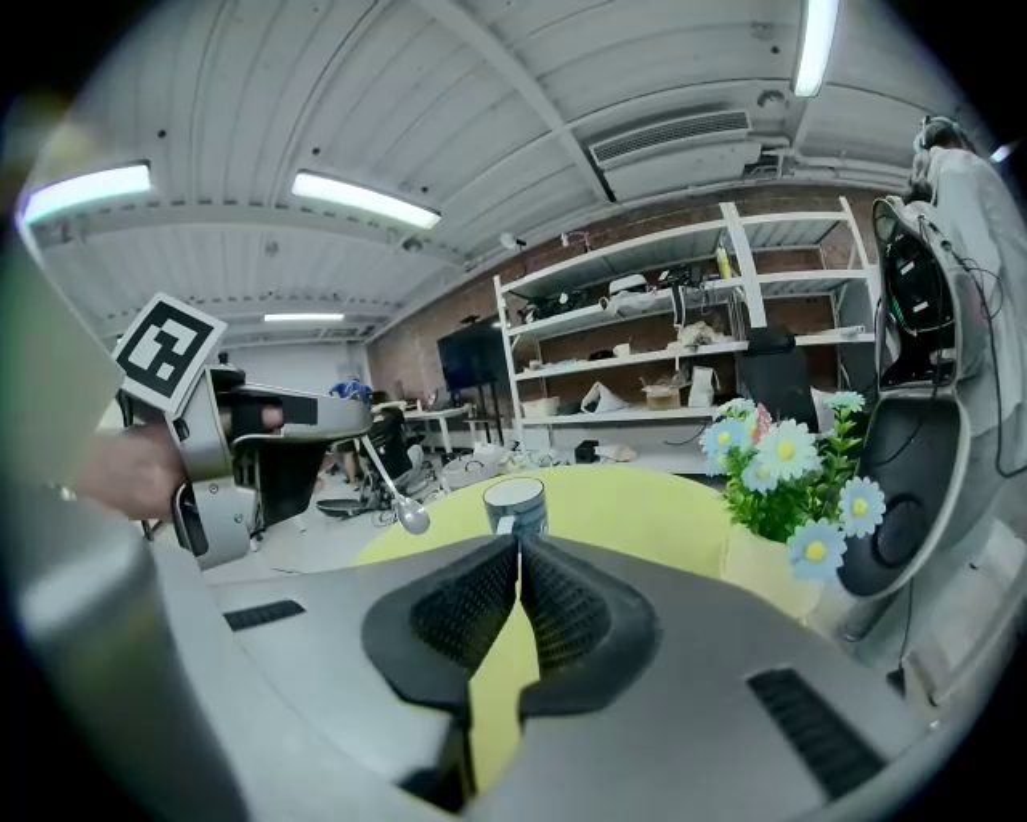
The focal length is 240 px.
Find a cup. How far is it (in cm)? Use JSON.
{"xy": [515, 508], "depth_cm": 28.8}
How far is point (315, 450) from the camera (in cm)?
16.1
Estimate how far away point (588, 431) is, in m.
2.819
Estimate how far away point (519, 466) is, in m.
2.276
